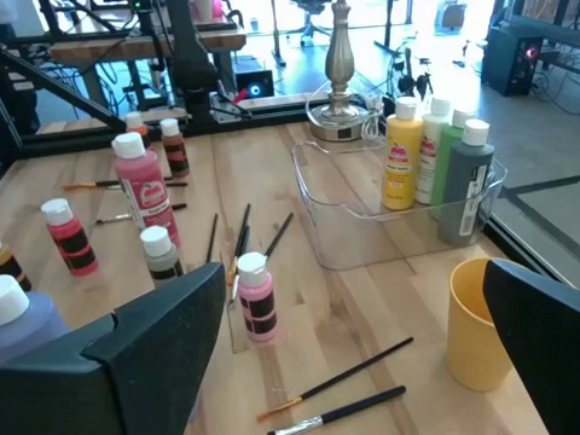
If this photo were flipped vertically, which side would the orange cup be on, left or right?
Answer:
right
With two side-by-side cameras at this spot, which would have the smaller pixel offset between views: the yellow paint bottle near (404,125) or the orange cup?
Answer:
the yellow paint bottle
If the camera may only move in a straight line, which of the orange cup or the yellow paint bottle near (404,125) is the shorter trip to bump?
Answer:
the orange cup
